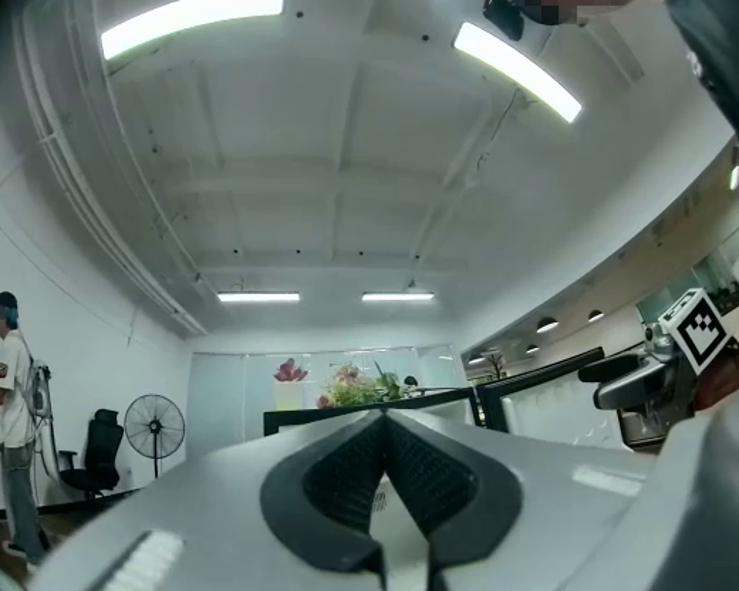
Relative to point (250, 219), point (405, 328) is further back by 1.99 m.
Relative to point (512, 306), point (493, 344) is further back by 1.06 m.
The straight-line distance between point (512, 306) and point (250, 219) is 4.70 m.
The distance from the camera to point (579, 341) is 3.40 m.
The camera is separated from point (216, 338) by 3.84 m.
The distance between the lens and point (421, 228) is 3.59 m.
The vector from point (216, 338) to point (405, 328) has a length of 4.13 m.
